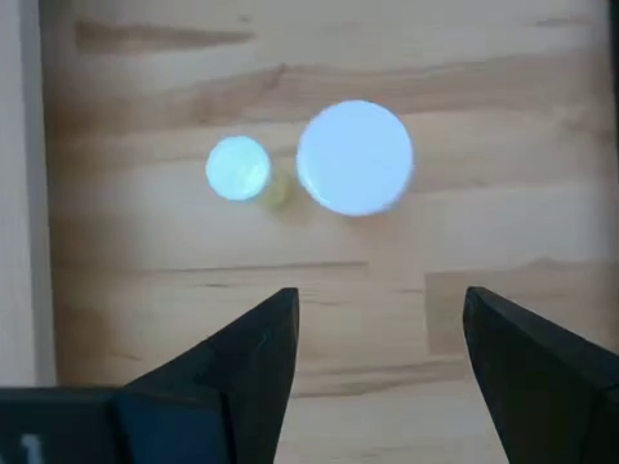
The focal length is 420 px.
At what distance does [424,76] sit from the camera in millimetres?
222

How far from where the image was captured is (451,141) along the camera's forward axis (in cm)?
21.9

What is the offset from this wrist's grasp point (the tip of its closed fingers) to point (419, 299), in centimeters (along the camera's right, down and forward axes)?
(4.0, 1.7, 11.2)

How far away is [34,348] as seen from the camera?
0.201 m

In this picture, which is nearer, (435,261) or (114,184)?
(435,261)

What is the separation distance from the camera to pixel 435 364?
0.218 m

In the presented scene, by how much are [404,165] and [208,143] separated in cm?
12.5

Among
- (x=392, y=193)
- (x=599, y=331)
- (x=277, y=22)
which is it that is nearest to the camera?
(x=392, y=193)

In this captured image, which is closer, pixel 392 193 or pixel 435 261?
pixel 392 193

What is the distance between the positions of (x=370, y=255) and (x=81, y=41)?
205 millimetres

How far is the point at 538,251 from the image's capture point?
21.2cm

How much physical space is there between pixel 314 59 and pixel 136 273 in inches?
6.11

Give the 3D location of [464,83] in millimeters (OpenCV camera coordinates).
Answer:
(84, -81, 219)

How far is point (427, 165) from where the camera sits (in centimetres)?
22.1

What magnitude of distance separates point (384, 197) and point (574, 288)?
12.9 cm

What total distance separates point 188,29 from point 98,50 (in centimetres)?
5.4

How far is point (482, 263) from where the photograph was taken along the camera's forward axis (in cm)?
21.6

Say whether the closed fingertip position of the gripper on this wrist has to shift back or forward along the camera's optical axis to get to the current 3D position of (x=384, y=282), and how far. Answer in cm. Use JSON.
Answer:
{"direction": "forward", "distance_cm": 11.5}

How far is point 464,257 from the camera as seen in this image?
21.7cm

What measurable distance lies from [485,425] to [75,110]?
0.287 metres

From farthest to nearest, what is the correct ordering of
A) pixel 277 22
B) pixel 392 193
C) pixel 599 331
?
pixel 277 22 → pixel 599 331 → pixel 392 193

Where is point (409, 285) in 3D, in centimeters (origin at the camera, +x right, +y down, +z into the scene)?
(5.4, 2.9, 22.1)

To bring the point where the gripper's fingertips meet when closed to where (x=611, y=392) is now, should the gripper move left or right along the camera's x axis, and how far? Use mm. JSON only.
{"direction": "right", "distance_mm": 22}

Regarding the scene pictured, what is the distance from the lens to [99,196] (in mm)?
246

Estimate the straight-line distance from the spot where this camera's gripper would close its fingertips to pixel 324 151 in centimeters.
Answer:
7.6

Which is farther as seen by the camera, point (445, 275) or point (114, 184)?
point (114, 184)

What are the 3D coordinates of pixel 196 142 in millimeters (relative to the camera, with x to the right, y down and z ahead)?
(-62, -50, 239)
